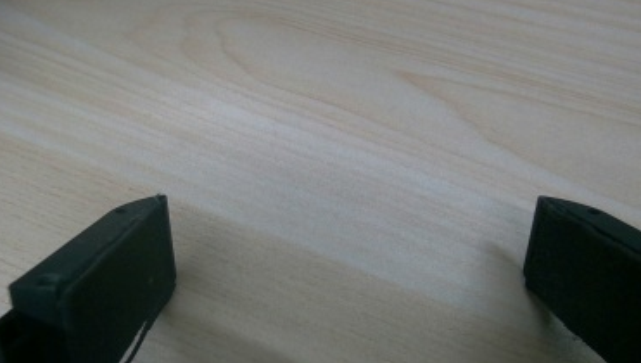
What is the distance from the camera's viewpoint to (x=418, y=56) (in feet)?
0.448

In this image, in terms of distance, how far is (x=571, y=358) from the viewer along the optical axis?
9.1cm

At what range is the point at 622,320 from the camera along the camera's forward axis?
64mm

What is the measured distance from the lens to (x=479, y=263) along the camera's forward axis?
0.102m

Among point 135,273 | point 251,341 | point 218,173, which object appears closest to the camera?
point 135,273

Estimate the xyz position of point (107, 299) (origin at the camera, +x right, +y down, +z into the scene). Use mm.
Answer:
(-34, 19, 59)

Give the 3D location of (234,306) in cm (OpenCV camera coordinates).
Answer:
(-2.2, 3.2, 9.5)

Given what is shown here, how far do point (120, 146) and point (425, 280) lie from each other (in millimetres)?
100

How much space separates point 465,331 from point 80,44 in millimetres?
160

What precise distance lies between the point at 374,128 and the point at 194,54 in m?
0.071

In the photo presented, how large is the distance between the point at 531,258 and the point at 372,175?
1.85 inches

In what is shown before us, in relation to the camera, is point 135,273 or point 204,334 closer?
point 135,273

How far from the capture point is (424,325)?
0.094 meters

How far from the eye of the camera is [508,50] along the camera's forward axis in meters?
0.139

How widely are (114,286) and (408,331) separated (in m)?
0.068

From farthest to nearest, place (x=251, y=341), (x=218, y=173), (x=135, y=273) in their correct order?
(x=218, y=173) → (x=251, y=341) → (x=135, y=273)

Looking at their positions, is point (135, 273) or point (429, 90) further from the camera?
point (429, 90)

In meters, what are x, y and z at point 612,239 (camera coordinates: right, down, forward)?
(0.051, 0.010, 0.066)

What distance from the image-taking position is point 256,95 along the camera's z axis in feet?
0.418

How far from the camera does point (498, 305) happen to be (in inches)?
3.81

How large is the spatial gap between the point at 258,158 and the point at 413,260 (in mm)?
55

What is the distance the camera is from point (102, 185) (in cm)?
11.1

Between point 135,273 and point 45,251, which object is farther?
point 45,251
